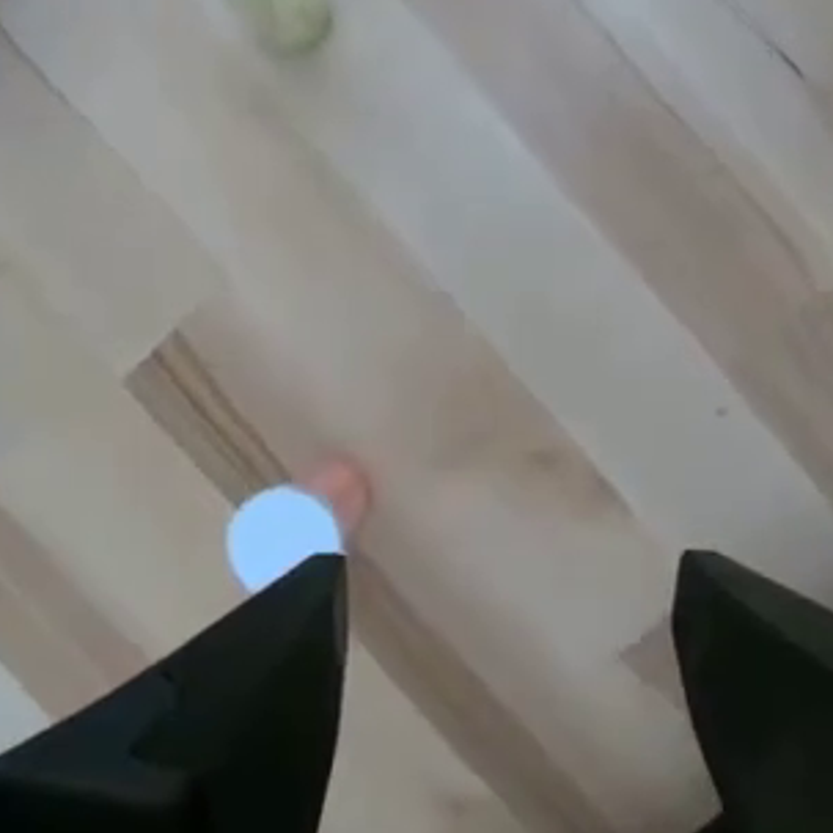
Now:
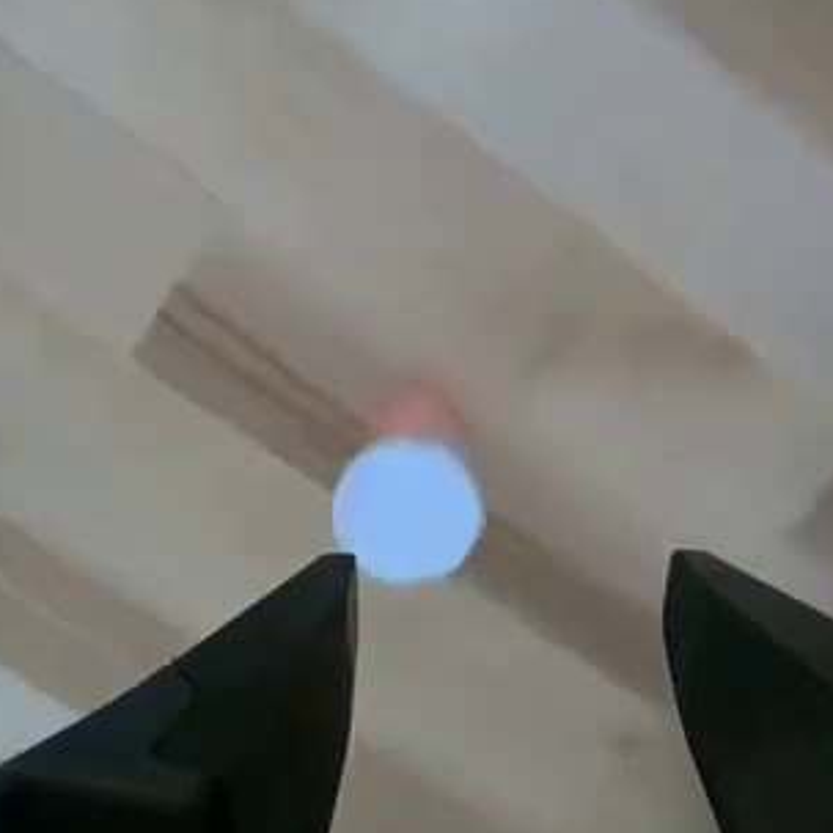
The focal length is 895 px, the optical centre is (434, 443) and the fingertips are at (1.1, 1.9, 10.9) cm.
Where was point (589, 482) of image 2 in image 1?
[467, 569]
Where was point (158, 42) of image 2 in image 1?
[200, 144]
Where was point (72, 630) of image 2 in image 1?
[15, 593]
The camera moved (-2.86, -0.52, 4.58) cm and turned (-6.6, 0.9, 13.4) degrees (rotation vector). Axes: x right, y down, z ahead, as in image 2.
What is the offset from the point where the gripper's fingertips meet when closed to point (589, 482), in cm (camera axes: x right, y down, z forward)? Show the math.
In image 1: (467, 569)
Lens distortion: small
With the camera's turn undone = (467, 569) rotated by (6.6, -0.9, -13.4) degrees = (469, 457)
Disparity in x = 469 - 589 = -120 px
Pixels from centre = 469 - 434 = 35 px
Depth = (focal length · move right - pixels from centre · move ahead) / disparity = (895 · (-2.86) - 35 · 4.58) / (-120) = (-2559.7 - 160.3) / (-120) = -2720 / (-120) = 22.7 cm
Right of the camera = (x - centre x) · depth / focal length = (589 - 434) · 22.7 / 895 = 3.9 cm
Down from the camera = (y - centre y) · depth / focal length = (482 - 443) · 22.7 / 895 = 1.0 cm
From the fingertips = (right, down, depth) - fingertips = (3.9, 1.0, 22.7) - (1.1, 1.9, 10.9) = (2.8, -0.9, 11.8) cm
Between the fingers? no
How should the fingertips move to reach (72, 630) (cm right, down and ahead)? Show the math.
In image 1: (15, 593)
Lens distortion: small
With the camera's turn undone = (15, 593) rotated by (6.6, -0.9, -13.4) degrees = (40, 583)
Disparity in y = 583 - 630 = -47 px
Pixels from centre = 583 - 443 = 140 px
Depth = (focal length · move down - pixels from centre · move ahead) / disparity = (895 · (-0.52) - 140 · 4.58) / (-47) = (-465.4 - 641.2) / (-47) = -1106.6 / (-47) = 23.5 cm
Right of the camera = (x - centre x) · depth / focal length = (72 - 434) · 23.5 / 895 = -9.5 cm
Down from the camera = (y - centre y) · depth / focal length = (630 - 443) · 23.5 / 895 = 4.9 cm
From the fingertips = (right, down, depth) - fingertips = (-9.5, 4.9, 23.5) - (1.1, 1.9, 10.9) = (-10.6, 3.0, 12.6) cm
Between the fingers? no
